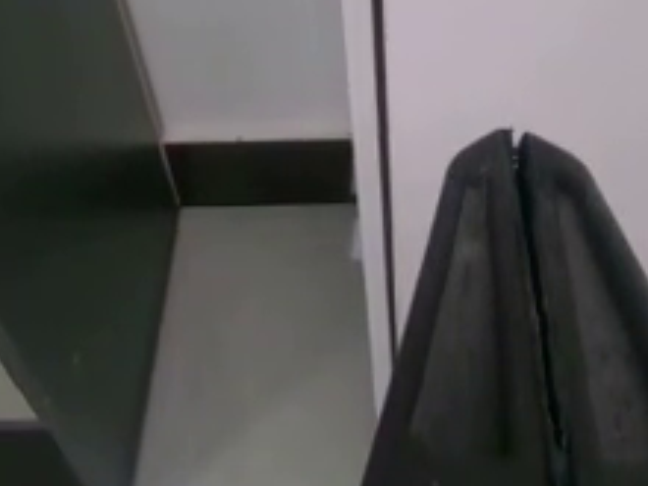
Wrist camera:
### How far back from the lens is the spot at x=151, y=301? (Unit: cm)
The spot at x=151, y=301 is at a depth of 63.7 centimetres.

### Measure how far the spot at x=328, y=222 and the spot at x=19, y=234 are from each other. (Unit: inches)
Going straight from the spot at x=328, y=222 to the spot at x=19, y=234 covers 11.8 inches.

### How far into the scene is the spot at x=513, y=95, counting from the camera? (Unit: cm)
Seen from the camera, the spot at x=513, y=95 lies at a depth of 30.0 centimetres.

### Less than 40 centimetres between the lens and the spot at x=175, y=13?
no

